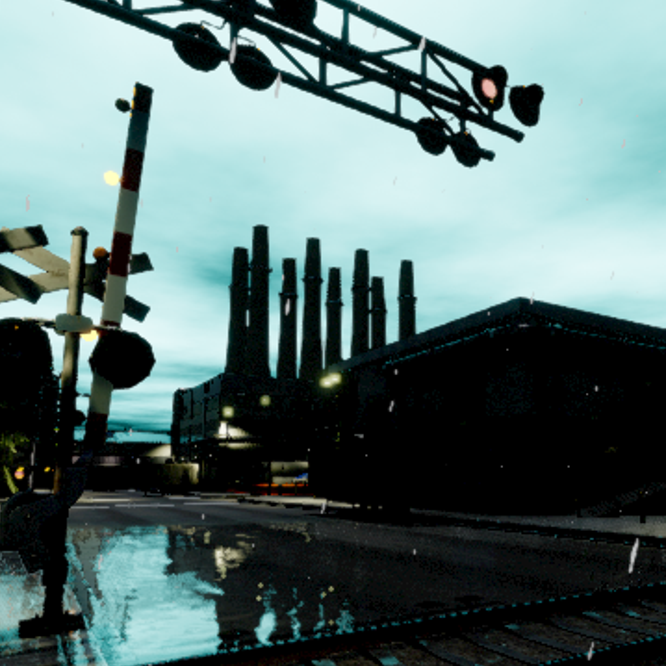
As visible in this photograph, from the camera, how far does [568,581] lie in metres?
10.9

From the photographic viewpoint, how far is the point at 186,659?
18.5 ft

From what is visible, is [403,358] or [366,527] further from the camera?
[403,358]

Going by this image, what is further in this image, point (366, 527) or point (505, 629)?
point (366, 527)

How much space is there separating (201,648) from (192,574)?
20.4 feet

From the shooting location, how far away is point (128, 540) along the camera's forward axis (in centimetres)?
2078

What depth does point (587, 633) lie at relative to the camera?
6.79 metres

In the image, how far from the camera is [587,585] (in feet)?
34.4

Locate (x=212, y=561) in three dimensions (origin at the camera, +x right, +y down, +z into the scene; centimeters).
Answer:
(-298, 594, 1524)

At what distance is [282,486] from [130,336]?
52.7m

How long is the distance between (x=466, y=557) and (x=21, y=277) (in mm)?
11950

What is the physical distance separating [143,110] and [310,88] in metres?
2.45

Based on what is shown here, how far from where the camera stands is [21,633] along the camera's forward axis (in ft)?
23.6

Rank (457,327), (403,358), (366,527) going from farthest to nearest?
(403,358)
(457,327)
(366,527)

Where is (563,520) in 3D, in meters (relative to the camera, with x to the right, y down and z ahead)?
(9.75, 7.96, 23.12)

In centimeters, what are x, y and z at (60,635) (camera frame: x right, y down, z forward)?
(-318, 365, 724)

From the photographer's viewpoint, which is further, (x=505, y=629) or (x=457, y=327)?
(x=457, y=327)

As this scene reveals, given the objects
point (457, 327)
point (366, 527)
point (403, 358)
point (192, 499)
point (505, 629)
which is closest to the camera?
point (505, 629)

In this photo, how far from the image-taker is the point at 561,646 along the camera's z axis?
629cm

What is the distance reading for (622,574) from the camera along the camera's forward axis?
11567mm

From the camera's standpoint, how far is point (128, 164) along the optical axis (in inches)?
367

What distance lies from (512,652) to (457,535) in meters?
15.0

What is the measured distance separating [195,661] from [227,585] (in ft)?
20.9
